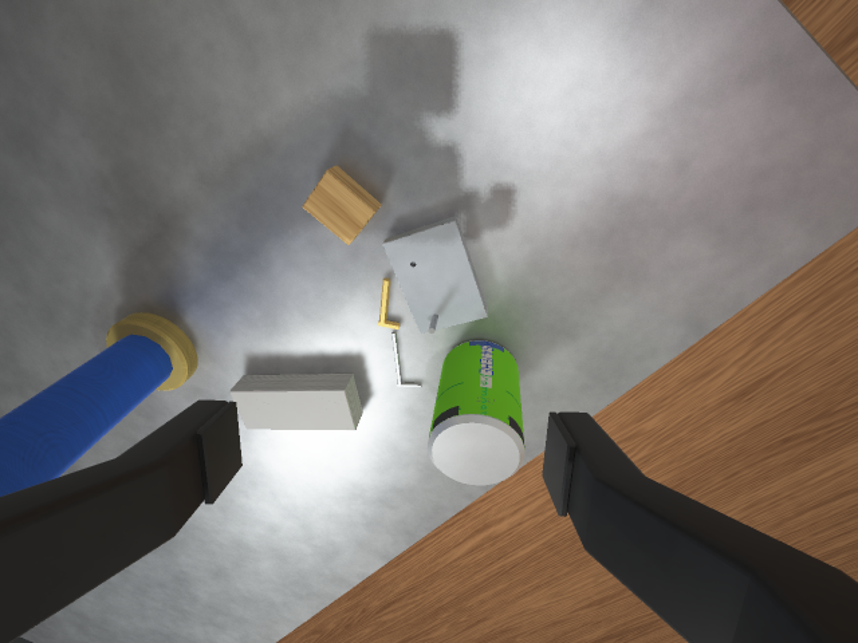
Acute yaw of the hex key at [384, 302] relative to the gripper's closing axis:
83 deg
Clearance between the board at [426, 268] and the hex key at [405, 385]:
2.7 centimetres
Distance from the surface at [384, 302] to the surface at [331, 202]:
10.0 centimetres
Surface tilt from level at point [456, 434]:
0 deg
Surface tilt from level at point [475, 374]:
90 deg
